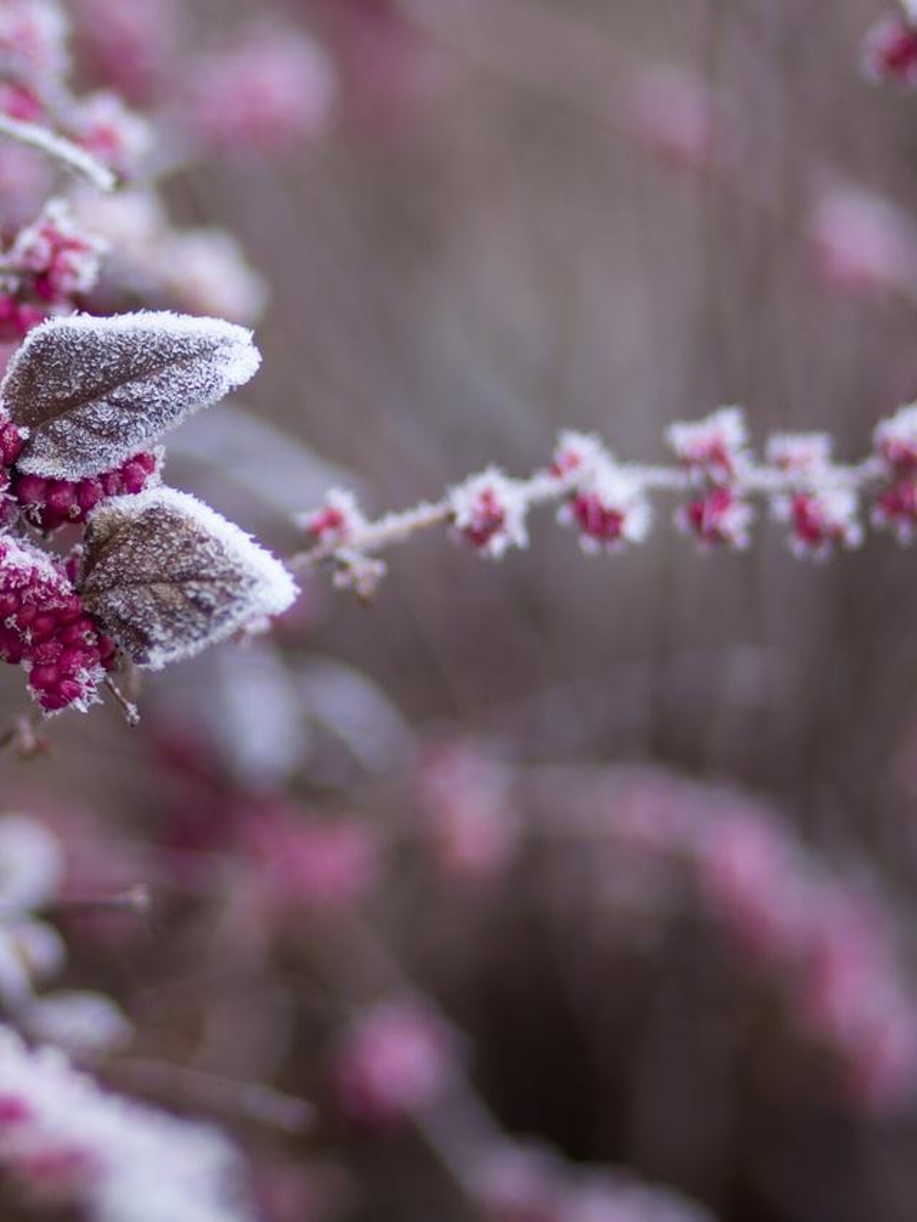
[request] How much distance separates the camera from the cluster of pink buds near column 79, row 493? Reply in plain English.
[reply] From where the picture was taken, the cluster of pink buds near column 79, row 493 is about 226 millimetres away.
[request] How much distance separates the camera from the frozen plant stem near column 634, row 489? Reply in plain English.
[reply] From where the picture was taken, the frozen plant stem near column 634, row 489 is about 246 millimetres away.
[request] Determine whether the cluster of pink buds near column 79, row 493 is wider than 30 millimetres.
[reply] No
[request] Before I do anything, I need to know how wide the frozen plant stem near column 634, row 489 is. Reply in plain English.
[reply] The breadth of the frozen plant stem near column 634, row 489 is about 15 millimetres.
